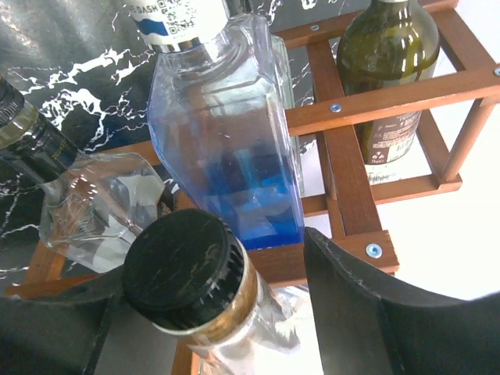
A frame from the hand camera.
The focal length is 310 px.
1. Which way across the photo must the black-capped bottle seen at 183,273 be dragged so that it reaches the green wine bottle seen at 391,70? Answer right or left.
right
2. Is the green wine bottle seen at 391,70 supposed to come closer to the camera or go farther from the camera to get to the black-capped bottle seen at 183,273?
closer
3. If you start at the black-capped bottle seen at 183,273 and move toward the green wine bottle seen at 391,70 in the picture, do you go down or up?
up
